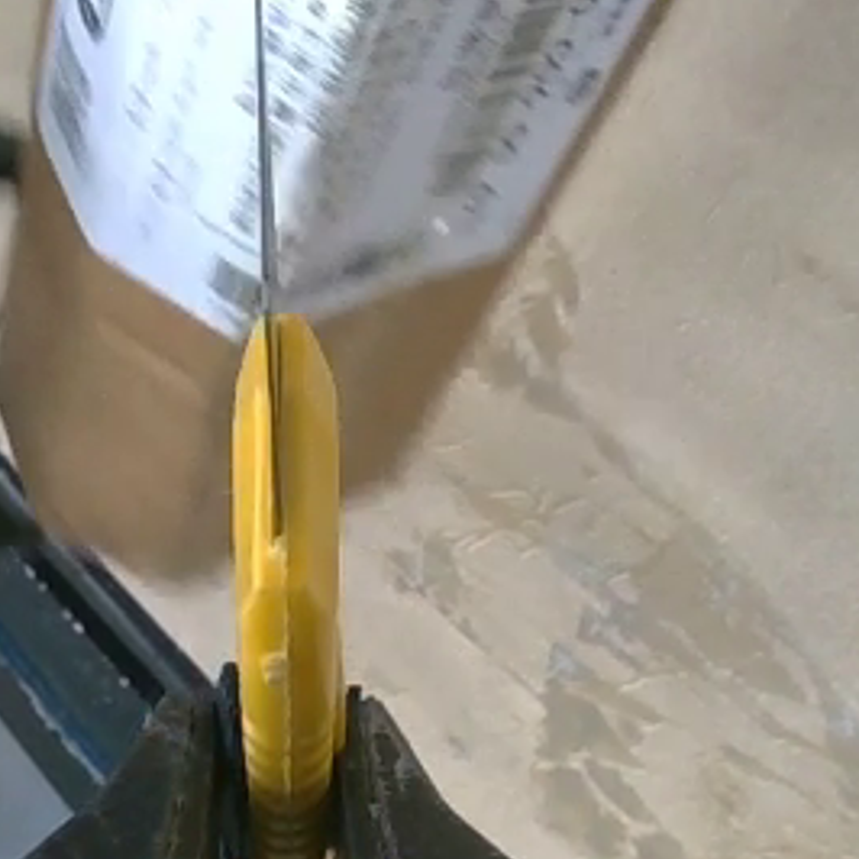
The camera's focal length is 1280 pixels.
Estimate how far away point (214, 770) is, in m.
0.122
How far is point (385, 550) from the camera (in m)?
0.329
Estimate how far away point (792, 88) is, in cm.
20.1
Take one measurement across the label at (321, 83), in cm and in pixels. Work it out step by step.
Actual size: about 9.1 cm
Opposite edges: (51, 19), (570, 142)
Apparent size = sqrt((570 - 51)^2 + (142 - 19)^2) = 533 px
